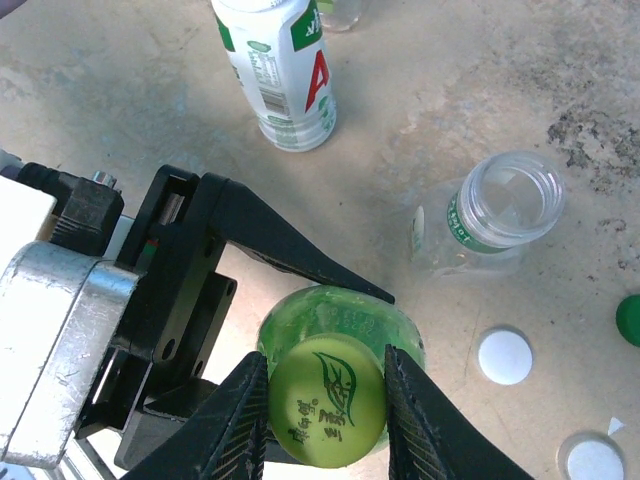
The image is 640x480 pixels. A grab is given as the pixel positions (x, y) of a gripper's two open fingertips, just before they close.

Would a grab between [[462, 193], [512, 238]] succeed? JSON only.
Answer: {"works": false, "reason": "too_narrow"}

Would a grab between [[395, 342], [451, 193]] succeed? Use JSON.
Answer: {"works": false, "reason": "finger_hits_object"}

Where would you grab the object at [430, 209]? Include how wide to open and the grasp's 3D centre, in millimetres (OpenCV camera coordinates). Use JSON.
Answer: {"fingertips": [[444, 166], [531, 267]], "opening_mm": 64, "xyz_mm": [81, -11, 190]}

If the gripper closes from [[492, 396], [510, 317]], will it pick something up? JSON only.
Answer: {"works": true}

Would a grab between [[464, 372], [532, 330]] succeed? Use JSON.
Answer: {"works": true}

